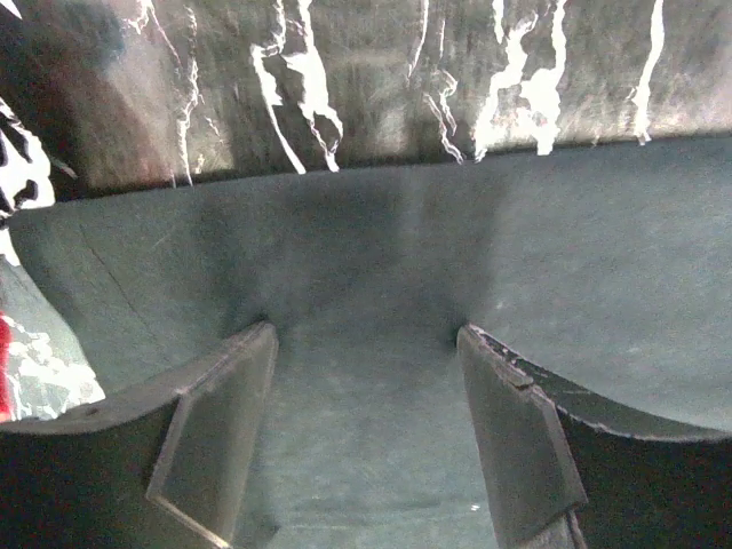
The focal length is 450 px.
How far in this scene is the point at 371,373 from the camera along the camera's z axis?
163mm

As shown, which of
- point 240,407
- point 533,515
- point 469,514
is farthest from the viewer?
point 469,514

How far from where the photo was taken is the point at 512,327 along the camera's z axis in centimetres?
15.7

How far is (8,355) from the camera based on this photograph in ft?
0.512

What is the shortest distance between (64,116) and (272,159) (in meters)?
0.061

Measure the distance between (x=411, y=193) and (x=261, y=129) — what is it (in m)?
0.049

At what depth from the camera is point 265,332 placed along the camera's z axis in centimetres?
14.5

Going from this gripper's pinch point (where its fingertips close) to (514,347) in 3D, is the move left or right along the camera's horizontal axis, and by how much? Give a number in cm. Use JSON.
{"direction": "right", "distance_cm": 5.4}

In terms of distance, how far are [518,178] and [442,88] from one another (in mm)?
36

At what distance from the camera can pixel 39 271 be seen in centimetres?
14.5

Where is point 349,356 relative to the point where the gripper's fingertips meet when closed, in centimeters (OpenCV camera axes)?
(-0.5, 0.8, 1.0)

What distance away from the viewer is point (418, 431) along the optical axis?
17.3cm

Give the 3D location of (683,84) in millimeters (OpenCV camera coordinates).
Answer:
(92, -57, 129)

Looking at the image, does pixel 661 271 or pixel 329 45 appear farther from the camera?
pixel 661 271

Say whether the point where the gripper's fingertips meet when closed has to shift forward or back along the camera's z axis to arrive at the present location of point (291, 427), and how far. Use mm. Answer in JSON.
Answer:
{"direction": "forward", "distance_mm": 22}

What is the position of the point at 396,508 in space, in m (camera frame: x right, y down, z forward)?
(0.012, 0.098, 0.188)

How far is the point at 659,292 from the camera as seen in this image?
0.502 feet

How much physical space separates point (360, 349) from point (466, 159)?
0.073 meters

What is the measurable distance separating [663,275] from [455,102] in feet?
0.305

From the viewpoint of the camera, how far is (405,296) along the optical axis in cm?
15.1

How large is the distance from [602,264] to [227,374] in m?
0.123

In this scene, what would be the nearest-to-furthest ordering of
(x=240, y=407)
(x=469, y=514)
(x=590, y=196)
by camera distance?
(x=240, y=407) < (x=590, y=196) < (x=469, y=514)

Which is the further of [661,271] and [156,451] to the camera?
[661,271]

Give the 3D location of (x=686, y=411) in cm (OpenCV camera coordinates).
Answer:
(12.5, 5.2, 17.2)

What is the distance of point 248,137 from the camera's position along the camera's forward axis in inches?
5.17

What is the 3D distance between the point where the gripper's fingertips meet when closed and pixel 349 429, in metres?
0.045
